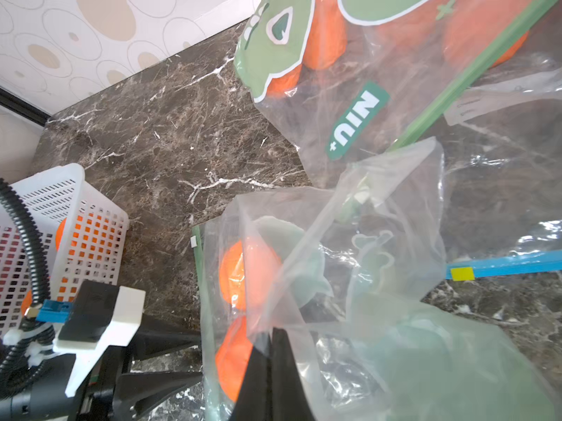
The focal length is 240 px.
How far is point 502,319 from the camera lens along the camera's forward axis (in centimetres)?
19.8

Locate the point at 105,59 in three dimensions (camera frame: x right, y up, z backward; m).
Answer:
(-0.424, 0.339, -0.546)

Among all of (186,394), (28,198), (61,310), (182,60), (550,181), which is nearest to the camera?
(61,310)

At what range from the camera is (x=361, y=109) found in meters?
0.204

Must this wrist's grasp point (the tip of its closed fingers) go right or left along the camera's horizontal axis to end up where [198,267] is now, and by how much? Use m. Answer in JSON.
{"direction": "left", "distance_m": 0.109}

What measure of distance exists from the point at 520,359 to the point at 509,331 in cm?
1.8

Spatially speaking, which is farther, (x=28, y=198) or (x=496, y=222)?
(x=28, y=198)

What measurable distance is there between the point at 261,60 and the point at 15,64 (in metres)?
0.689

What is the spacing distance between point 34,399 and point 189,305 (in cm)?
14.8

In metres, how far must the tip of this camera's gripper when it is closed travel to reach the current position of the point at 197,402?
0.247

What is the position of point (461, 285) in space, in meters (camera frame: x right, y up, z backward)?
(0.158, -0.061, -0.214)

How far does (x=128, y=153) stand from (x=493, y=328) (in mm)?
571

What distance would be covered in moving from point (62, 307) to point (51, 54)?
66.7 centimetres

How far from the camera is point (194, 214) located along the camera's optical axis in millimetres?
347

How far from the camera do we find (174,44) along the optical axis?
52.2 centimetres

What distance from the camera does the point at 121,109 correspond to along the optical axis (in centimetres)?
51.4

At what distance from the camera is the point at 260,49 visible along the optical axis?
0.292 metres

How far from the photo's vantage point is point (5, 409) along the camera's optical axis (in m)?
0.176

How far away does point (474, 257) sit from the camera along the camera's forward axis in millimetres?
216

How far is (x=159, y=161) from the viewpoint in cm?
41.2

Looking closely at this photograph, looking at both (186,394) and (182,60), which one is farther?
(182,60)

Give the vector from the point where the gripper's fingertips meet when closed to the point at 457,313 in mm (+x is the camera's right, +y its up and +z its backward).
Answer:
(154, -33, -114)

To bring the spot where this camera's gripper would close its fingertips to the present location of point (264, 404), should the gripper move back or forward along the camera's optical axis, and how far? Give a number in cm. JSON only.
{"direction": "back", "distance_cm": 3.3}

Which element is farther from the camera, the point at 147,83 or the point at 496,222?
the point at 147,83

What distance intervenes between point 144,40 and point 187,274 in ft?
1.675

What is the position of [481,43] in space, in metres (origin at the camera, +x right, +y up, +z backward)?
(0.132, 0.103, -0.161)

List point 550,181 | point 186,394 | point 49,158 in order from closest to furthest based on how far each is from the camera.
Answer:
point 550,181, point 186,394, point 49,158
